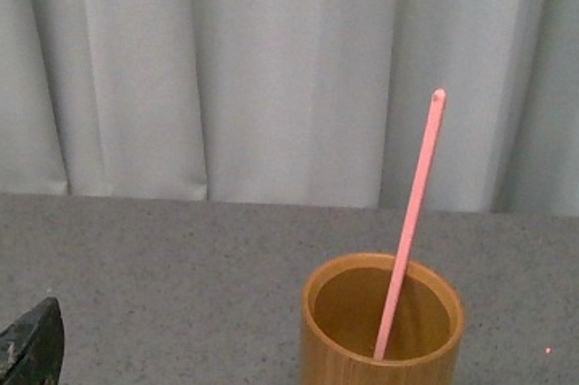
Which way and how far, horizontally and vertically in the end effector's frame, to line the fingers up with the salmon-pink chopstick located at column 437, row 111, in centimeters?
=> right: 8.5; down: 7.2
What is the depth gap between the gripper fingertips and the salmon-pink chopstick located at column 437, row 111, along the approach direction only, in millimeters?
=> 233
